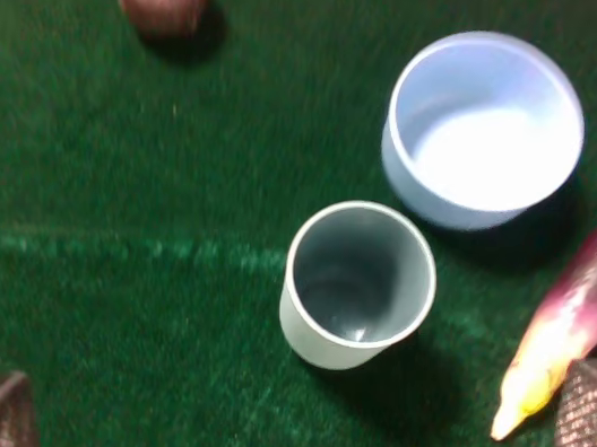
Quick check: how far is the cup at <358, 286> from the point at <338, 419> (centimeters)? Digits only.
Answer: 8.0
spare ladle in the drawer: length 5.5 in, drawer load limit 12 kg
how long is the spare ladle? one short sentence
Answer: The spare ladle is 5.5 in long.
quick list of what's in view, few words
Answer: White cup, light-blue bowl, purple-and-yellow vegetable-like item, reddish round object, gripper tips
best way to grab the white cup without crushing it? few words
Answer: Pinch the rim gently
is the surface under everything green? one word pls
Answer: Yes
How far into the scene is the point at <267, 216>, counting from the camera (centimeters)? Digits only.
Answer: 44.1
